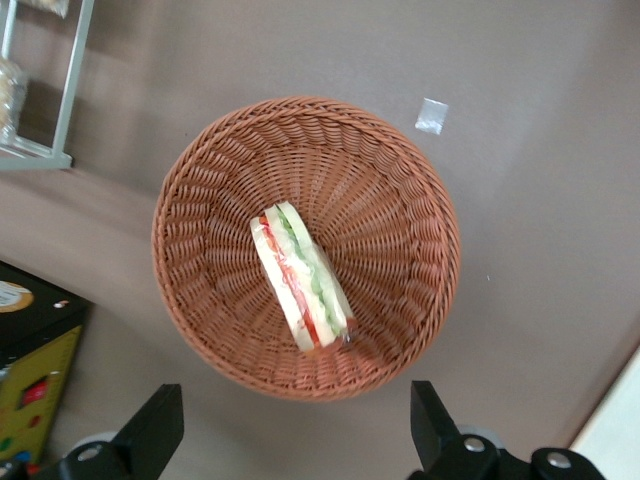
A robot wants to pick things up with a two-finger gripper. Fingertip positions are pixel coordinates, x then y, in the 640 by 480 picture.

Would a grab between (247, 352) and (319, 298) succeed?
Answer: No

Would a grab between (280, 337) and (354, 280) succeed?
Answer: Yes

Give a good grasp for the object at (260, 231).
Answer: [[278, 320], [344, 274]]

